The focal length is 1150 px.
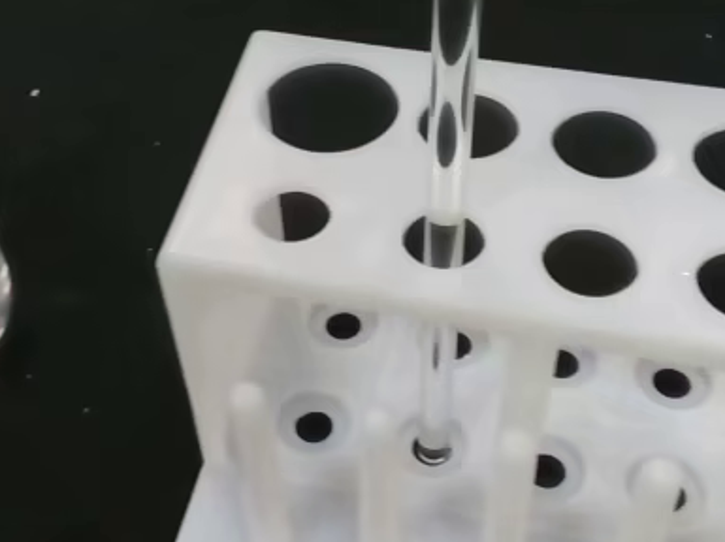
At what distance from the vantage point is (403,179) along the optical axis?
0.762 ft

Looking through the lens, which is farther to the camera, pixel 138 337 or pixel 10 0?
pixel 10 0

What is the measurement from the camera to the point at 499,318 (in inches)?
8.38

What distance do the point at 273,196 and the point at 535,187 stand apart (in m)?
0.053

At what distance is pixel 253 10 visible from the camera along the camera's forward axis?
1.323 feet

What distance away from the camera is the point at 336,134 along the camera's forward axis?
9.96 inches

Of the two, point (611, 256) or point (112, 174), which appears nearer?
point (611, 256)

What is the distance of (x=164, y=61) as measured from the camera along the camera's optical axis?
0.388m

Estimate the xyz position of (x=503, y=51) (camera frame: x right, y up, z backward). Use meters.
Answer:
(0.048, 0.074, -0.388)

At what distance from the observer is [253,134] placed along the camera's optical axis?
242 mm

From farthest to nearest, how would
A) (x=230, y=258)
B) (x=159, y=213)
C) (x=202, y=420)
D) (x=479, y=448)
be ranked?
1. (x=159, y=213)
2. (x=479, y=448)
3. (x=202, y=420)
4. (x=230, y=258)

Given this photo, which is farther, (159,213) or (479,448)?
(159,213)

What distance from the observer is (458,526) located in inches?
10.84

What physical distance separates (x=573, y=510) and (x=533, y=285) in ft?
0.280

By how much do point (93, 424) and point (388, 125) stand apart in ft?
0.382

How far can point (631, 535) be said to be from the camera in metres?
0.232

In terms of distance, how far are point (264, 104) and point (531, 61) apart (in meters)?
0.160

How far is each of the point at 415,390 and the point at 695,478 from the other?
0.072 m

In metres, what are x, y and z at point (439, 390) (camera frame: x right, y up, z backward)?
(0.018, -0.029, -0.277)

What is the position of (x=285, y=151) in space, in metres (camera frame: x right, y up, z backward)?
(-0.016, 0.025, -0.238)

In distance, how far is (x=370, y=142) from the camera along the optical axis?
0.251 m

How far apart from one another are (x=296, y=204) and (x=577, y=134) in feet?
0.209

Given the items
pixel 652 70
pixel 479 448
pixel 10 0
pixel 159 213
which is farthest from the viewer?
pixel 10 0
